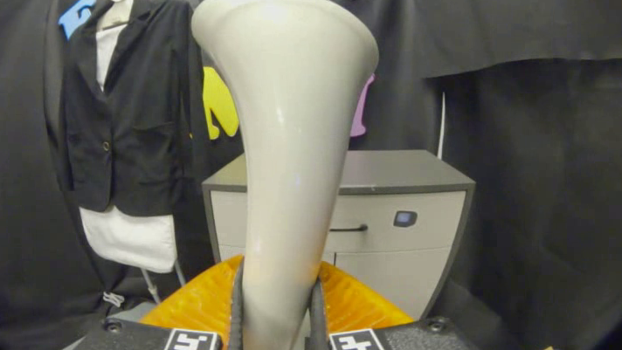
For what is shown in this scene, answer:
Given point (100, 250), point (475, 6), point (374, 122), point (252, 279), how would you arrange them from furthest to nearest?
point (374, 122) → point (100, 250) → point (475, 6) → point (252, 279)

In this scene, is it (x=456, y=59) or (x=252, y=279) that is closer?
(x=252, y=279)

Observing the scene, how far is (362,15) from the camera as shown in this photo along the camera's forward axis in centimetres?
86.2

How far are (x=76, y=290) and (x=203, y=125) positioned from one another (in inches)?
54.75

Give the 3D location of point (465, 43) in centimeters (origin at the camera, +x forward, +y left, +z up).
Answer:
(61.5, -44.8, 40.1)

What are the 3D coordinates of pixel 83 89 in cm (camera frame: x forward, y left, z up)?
(51.5, 58.5, 23.8)

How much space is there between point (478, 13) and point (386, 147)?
2.185 ft

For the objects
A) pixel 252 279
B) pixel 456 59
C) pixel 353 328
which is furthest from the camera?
pixel 456 59

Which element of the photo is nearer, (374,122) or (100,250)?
(100,250)

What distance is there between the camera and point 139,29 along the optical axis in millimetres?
491

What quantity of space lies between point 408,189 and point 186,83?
21.45 inches

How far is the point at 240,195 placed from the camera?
52.9 centimetres

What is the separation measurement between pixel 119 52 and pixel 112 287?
151.8 cm

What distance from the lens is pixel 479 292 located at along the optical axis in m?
0.70

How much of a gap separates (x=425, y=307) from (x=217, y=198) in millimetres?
587

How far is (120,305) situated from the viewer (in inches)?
46.07

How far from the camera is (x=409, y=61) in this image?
0.91 metres

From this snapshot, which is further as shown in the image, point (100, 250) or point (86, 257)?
point (86, 257)

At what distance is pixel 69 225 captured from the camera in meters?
1.00

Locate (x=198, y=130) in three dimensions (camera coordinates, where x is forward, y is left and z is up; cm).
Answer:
(60.5, 25.8, 11.5)

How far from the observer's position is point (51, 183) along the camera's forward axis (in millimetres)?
896

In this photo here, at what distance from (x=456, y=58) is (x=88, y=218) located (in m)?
1.17

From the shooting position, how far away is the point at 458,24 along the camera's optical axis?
61.2cm
